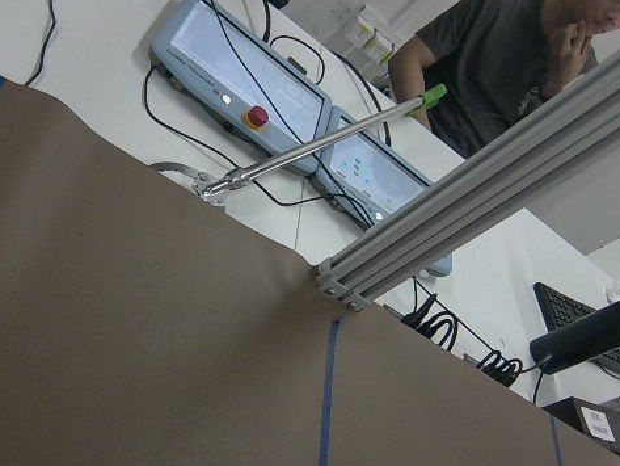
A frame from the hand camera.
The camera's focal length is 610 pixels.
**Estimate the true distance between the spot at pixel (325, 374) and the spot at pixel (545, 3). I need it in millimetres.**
Approx. 1404 millimetres.

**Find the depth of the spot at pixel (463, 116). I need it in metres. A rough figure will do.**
Approx. 1.70 metres.

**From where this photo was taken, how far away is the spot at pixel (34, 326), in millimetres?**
Approx. 431 millimetres.

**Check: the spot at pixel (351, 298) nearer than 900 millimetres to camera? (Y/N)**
Y.

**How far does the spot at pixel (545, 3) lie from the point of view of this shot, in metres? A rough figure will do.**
Approx. 1.65 metres.

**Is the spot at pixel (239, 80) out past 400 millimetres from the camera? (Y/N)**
Y.

